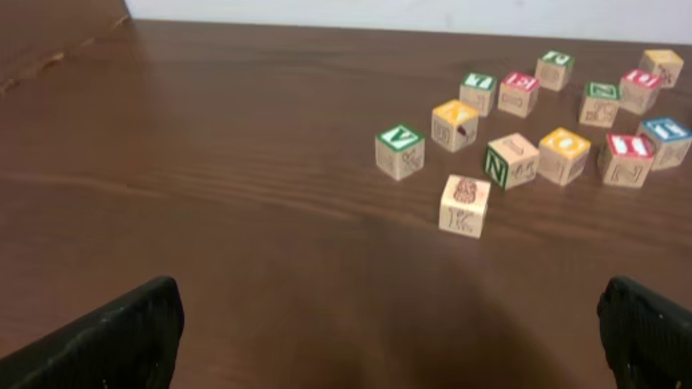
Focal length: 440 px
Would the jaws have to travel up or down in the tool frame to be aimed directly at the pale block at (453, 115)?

down

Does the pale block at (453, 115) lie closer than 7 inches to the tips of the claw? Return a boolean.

false

